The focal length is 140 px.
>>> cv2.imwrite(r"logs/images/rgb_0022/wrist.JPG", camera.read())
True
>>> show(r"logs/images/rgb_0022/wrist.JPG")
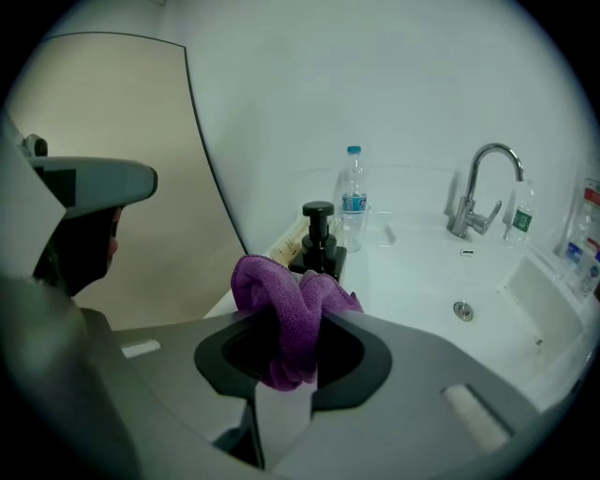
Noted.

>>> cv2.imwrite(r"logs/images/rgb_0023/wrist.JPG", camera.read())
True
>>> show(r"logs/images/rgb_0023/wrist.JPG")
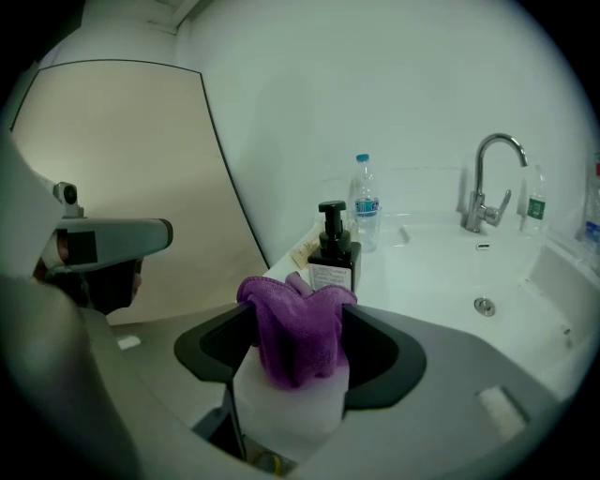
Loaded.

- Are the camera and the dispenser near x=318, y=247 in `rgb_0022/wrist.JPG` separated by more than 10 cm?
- yes
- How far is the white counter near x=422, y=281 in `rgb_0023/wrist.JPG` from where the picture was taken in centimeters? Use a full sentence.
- The depth of the white counter near x=422, y=281 in `rgb_0023/wrist.JPG` is 21 cm.
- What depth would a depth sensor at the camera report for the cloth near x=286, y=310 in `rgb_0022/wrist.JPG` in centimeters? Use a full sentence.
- The cloth near x=286, y=310 in `rgb_0022/wrist.JPG` appears at a camera distance of 8 cm.
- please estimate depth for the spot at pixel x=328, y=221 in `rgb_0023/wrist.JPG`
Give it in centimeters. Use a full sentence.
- Relative to the camera, the spot at pixel x=328, y=221 in `rgb_0023/wrist.JPG` sits at a depth of 19 cm.
